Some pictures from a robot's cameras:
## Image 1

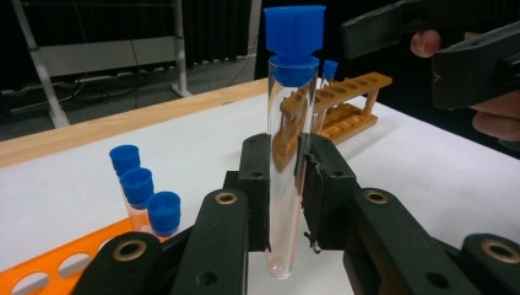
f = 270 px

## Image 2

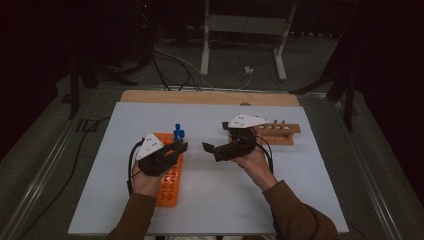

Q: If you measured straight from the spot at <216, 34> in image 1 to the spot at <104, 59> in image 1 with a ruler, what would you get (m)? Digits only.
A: 1.147
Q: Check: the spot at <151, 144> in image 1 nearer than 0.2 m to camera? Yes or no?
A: no
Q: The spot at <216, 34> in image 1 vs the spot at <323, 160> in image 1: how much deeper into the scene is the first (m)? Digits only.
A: 2.328
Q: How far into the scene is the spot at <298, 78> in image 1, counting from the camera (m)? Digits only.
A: 0.064
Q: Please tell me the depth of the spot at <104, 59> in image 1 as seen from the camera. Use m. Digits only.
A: 1.521
